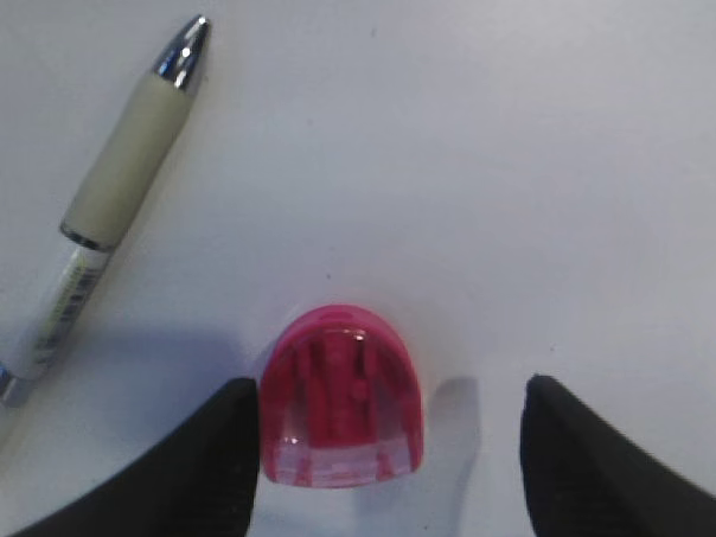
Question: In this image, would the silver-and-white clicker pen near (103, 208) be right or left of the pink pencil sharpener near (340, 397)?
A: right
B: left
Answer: B: left

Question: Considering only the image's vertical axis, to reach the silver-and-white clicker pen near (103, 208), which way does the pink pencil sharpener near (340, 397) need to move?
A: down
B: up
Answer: B: up

